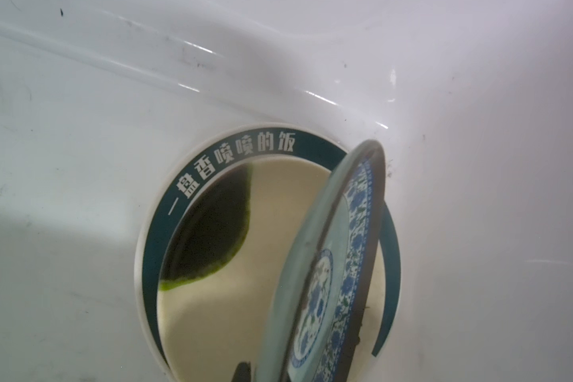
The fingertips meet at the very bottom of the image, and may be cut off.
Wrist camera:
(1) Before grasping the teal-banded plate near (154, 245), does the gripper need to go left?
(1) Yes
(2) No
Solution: 1
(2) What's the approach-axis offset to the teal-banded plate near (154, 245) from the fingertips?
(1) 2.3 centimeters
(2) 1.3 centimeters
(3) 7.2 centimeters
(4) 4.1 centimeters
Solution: 3
